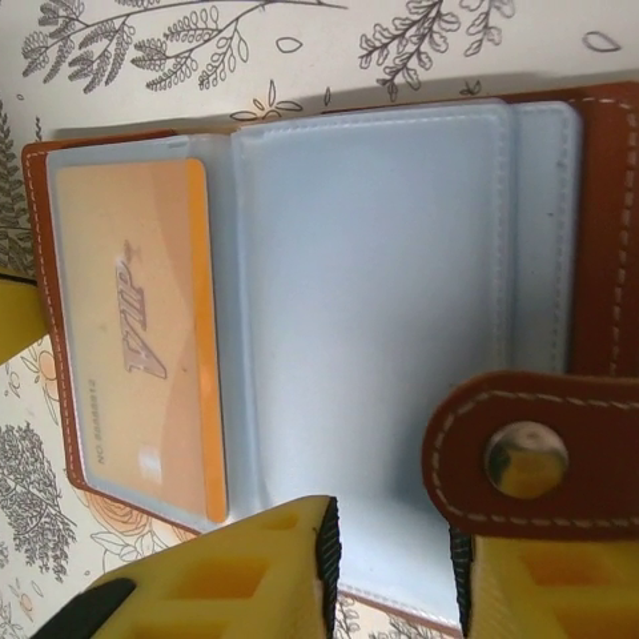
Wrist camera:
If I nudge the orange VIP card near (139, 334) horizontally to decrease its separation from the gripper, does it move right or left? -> Right.
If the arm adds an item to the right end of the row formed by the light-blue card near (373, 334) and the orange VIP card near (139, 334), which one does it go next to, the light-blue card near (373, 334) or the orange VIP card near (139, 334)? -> The light-blue card.
